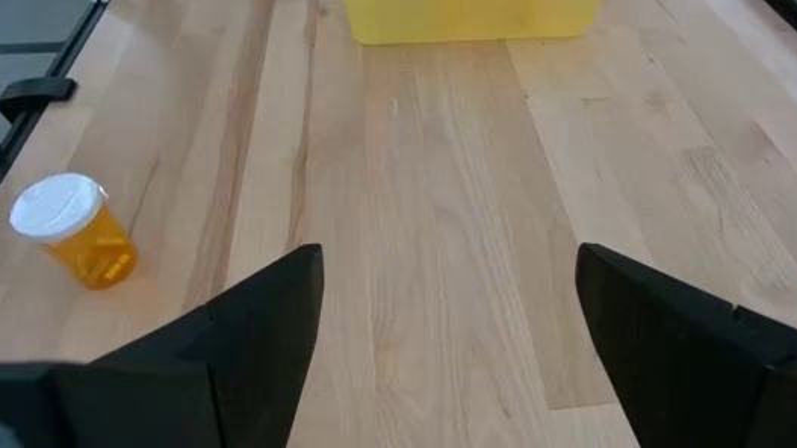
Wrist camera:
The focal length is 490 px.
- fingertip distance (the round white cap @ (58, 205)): 0.26 meters
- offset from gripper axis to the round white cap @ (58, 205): left 0.20 meters; down 0.05 meters
